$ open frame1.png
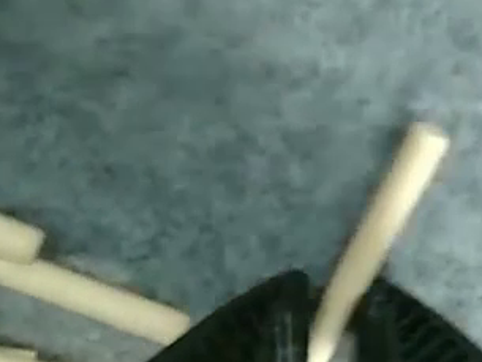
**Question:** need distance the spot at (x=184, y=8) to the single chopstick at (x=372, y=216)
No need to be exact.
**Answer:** 0.04 metres

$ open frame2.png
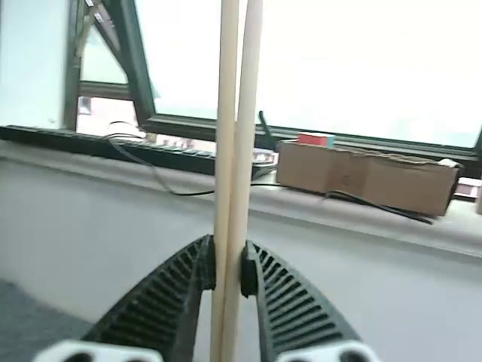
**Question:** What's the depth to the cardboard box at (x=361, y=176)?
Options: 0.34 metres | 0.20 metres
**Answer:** 0.34 metres

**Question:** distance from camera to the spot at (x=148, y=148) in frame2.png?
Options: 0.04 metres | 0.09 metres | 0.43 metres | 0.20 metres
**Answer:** 0.43 metres

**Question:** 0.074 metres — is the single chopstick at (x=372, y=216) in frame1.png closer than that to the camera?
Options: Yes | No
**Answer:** No

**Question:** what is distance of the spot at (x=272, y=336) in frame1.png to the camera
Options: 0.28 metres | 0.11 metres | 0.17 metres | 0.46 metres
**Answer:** 0.11 metres

